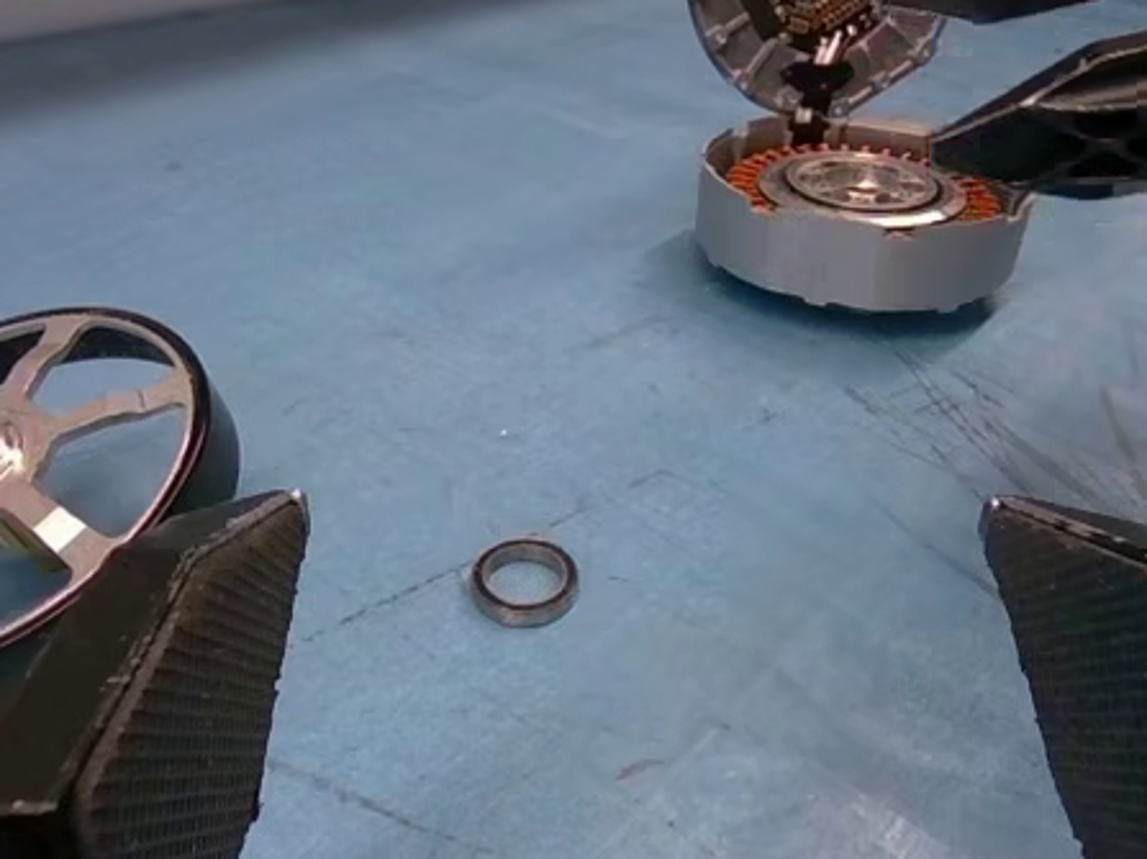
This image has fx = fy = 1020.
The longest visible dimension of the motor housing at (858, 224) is 0.088 m.
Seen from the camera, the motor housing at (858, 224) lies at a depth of 0.260 m.
